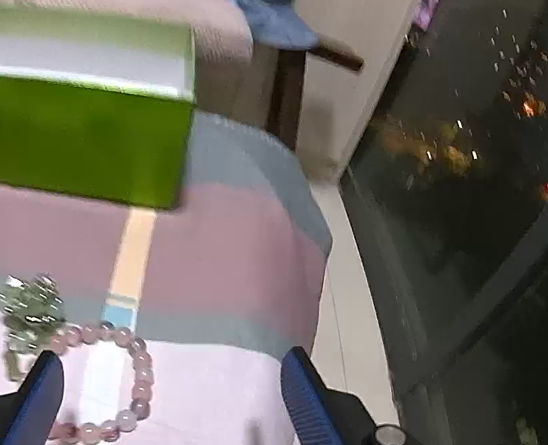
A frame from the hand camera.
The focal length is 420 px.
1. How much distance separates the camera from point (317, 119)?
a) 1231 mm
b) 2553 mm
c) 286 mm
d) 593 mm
a) 1231 mm
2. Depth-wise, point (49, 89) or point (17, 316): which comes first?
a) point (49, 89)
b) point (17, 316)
b) point (17, 316)
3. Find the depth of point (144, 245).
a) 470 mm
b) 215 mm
b) 215 mm
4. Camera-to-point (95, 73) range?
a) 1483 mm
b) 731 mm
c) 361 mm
c) 361 mm
